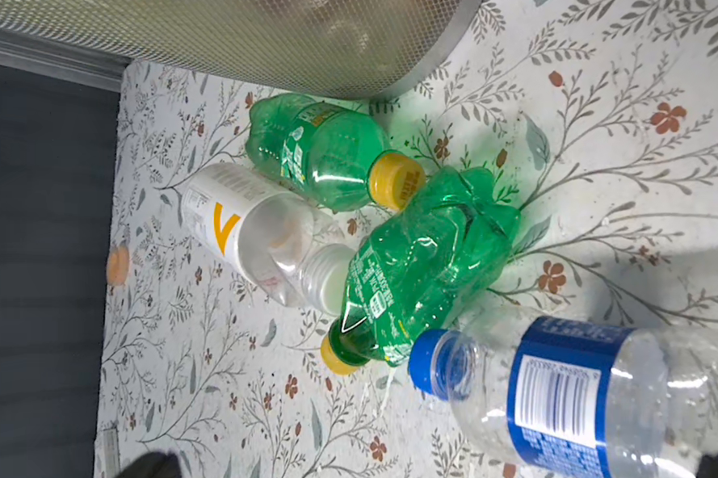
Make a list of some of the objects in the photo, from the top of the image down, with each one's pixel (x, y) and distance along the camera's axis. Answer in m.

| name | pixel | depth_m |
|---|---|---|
| green plastic bottle | [336, 156] | 0.325 |
| clear plastic bottle | [270, 234] | 0.361 |
| green plastic bottle | [452, 241] | 0.269 |

